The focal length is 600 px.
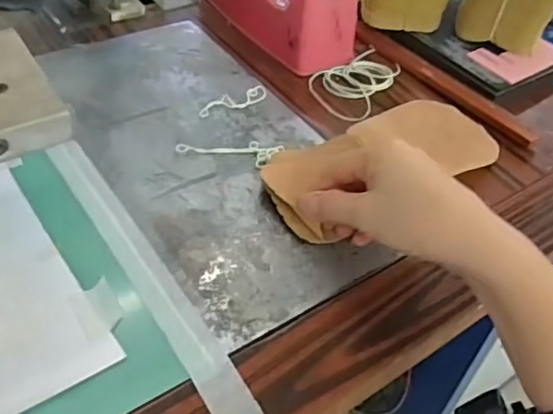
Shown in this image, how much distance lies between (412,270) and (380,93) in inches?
8.11

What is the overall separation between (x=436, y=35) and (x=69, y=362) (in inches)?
18.00

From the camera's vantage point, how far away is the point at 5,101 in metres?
0.32

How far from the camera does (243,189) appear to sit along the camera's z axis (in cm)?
44.5

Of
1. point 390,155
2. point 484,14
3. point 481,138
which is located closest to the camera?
point 390,155

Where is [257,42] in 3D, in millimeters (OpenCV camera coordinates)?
(-19, -162, 584)

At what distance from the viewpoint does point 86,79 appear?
523mm

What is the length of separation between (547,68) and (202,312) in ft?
1.35

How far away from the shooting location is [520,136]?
507mm

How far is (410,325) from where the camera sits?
37.4cm

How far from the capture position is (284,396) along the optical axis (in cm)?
33.8

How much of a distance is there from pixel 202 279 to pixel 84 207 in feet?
0.33

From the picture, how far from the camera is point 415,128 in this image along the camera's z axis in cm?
47.4

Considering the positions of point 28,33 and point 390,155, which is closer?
point 390,155

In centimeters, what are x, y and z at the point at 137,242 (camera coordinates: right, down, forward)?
(-9.2, 2.3, 39.9)

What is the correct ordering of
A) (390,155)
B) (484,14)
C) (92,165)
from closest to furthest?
(390,155) < (92,165) < (484,14)

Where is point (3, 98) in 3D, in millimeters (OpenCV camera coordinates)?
(-148, -59, 325)

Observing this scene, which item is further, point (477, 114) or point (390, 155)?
point (477, 114)

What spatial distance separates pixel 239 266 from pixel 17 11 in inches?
8.62

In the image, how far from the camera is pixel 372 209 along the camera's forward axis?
1.190ft

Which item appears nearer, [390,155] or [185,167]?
[390,155]

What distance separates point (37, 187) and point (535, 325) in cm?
33.3

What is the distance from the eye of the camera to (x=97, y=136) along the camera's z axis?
0.47m
